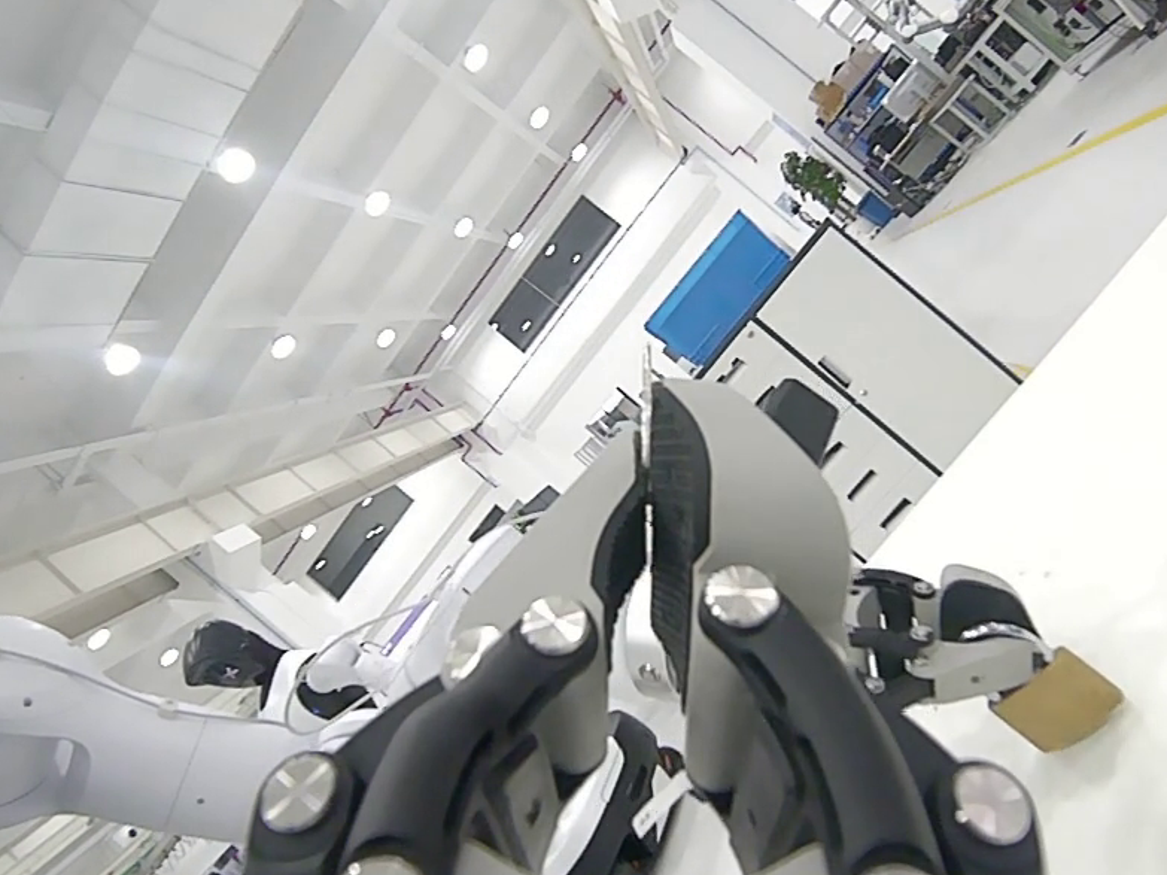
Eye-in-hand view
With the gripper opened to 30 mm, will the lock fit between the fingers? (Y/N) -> N
